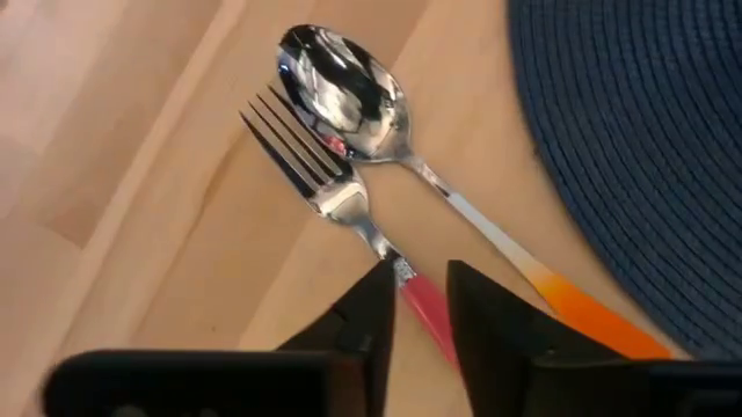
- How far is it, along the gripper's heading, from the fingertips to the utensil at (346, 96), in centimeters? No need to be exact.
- 8 centimeters
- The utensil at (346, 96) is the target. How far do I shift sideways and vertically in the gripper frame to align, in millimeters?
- 23 millimeters to the left / 47 millimeters up
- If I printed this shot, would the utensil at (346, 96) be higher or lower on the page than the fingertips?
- higher
